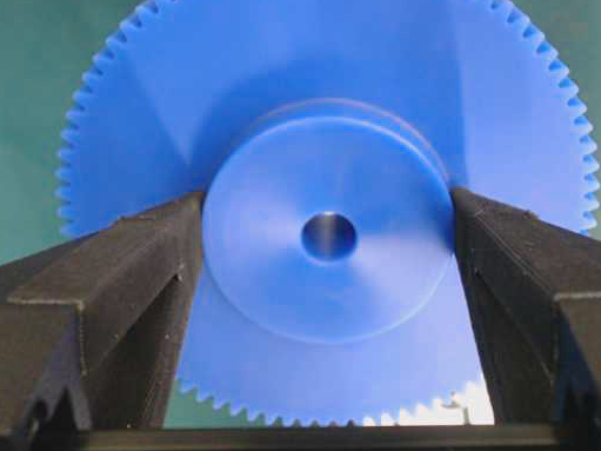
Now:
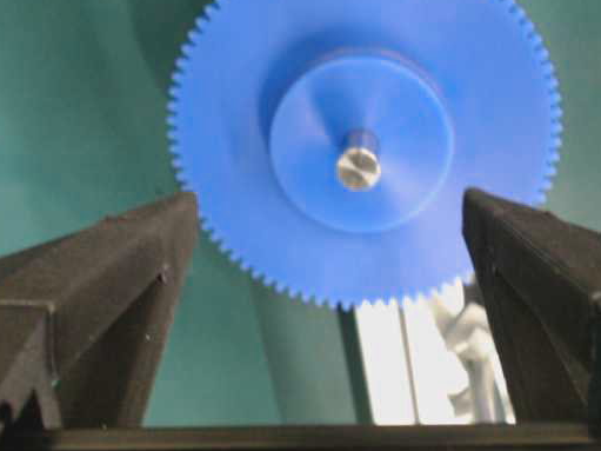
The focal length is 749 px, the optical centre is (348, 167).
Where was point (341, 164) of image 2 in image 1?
moved
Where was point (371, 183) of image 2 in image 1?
moved
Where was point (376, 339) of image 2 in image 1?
hidden
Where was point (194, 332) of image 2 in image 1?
hidden
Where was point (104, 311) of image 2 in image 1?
on the gripper
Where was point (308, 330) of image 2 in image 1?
hidden
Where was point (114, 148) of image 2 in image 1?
hidden
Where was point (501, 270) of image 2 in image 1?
on the gripper
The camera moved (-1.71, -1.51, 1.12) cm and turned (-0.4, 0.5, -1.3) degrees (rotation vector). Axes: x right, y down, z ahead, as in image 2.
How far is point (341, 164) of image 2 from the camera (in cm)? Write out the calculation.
Same point in image 1: it moved, so can't triangulate
Estimated depth ≈ 21.3 cm
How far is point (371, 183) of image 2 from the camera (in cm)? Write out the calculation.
Same point in image 1: it moved, so can't triangulate
Estimated depth ≈ 21.6 cm
